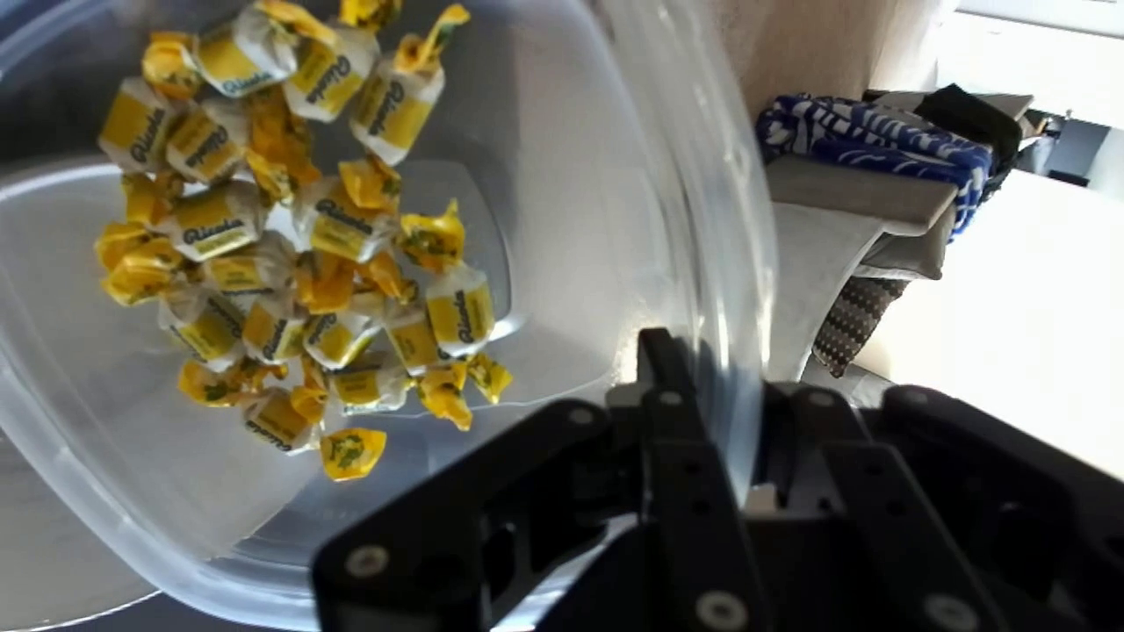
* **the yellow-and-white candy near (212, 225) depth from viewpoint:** 0.17 meters
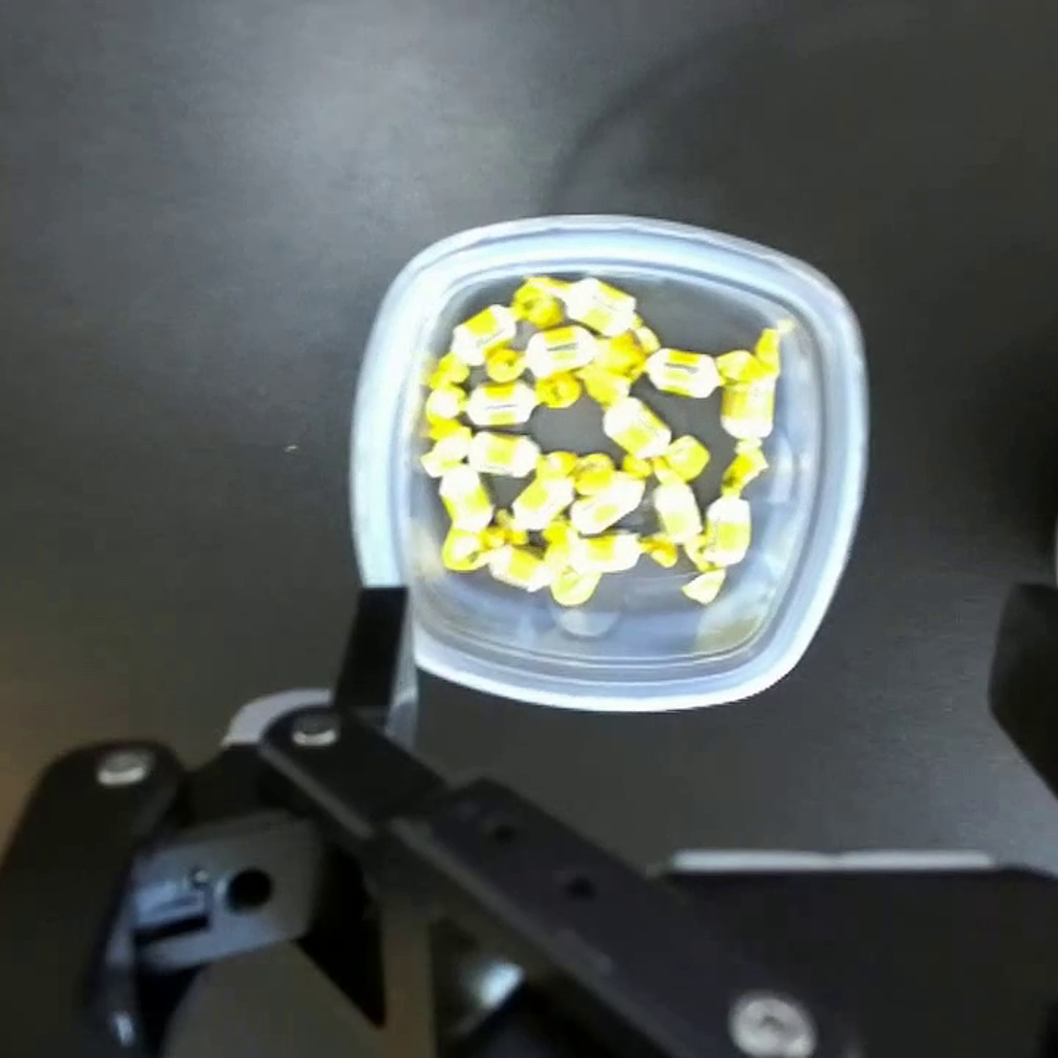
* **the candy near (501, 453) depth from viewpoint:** 0.43 meters
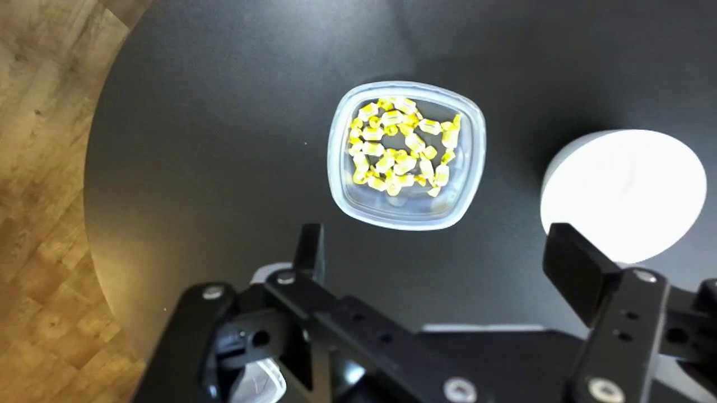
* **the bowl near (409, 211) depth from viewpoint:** 0.55 meters
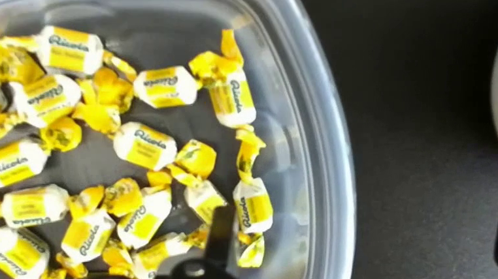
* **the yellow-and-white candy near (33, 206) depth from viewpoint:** 0.20 meters
